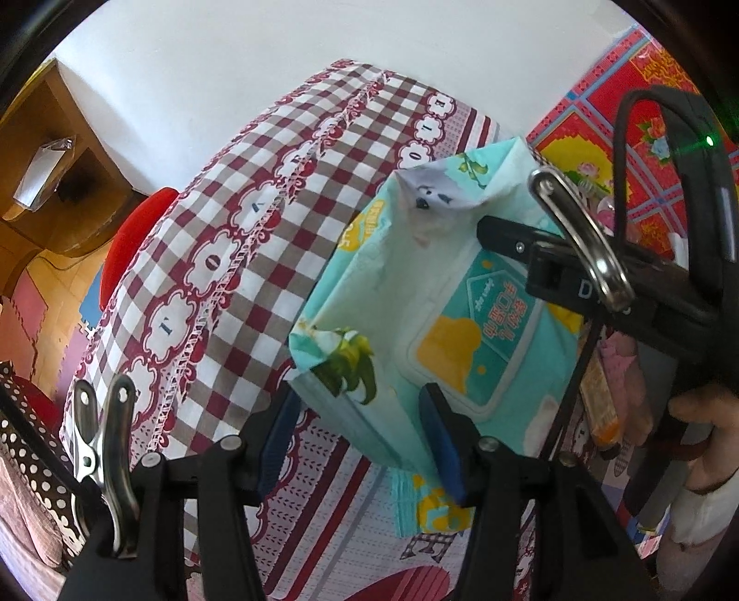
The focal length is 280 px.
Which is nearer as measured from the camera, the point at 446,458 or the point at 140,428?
the point at 446,458

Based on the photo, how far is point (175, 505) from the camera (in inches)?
2.18

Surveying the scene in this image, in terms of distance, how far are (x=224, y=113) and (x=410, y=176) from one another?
0.369 meters

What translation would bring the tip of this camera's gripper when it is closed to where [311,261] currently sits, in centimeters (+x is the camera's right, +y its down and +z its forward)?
(-2.3, -6.1, 0.7)

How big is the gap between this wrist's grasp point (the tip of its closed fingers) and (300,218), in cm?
9.2

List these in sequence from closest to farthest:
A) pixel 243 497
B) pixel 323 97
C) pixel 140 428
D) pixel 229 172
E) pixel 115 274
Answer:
pixel 243 497, pixel 140 428, pixel 229 172, pixel 323 97, pixel 115 274

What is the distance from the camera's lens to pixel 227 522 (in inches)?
1.80

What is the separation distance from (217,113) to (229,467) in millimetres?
469

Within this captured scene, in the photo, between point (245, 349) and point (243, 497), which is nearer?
point (243, 497)

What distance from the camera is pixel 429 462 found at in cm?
9.7

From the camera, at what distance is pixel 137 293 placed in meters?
0.115

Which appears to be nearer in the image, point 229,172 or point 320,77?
point 229,172

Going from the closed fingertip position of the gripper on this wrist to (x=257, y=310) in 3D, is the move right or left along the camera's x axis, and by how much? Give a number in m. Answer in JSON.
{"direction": "left", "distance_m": 0.047}

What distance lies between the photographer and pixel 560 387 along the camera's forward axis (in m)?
0.119

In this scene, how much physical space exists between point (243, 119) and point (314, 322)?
394mm

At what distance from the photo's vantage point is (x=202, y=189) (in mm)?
136

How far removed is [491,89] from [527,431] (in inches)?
10.35

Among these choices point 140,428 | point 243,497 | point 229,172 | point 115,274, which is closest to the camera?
point 243,497

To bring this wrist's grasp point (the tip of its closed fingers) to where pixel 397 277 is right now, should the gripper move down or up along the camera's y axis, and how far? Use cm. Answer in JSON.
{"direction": "up", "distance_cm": 5.1}

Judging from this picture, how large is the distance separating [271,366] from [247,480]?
0.214 feet

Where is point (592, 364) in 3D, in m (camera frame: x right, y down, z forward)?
(0.178, 0.037, 0.158)

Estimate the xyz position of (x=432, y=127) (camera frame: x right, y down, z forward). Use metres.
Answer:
(0.056, -0.142, 0.175)

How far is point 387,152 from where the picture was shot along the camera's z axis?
161 millimetres

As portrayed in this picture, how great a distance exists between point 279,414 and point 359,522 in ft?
0.260

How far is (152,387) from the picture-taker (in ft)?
0.358

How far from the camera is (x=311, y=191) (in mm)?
146

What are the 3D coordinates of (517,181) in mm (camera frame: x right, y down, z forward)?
(83, -70, 119)
